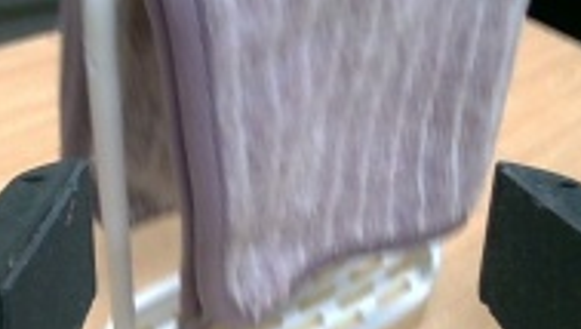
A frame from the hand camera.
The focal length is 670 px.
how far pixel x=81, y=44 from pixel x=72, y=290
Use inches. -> As the crow flies, pixel x=81, y=44 to pixel x=72, y=290 is 3.5 inches.
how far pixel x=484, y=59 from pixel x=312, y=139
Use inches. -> As the crow flies, pixel x=484, y=59 to pixel x=312, y=139 is 2.7 inches.
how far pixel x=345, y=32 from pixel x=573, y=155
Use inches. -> As the crow flies, pixel x=345, y=32 to pixel x=573, y=155 is 12.0 inches.
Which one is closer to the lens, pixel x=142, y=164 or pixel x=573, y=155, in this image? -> Checking pixel x=142, y=164 against pixel x=573, y=155, the one with less depth is pixel x=142, y=164.
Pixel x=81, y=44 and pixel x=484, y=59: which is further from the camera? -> Comparing pixel x=81, y=44 with pixel x=484, y=59, the object at greater depth is pixel x=484, y=59.
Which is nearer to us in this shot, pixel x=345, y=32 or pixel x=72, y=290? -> Checking pixel x=345, y=32 against pixel x=72, y=290, the one with less depth is pixel x=72, y=290.
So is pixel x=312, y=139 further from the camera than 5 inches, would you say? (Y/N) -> Y
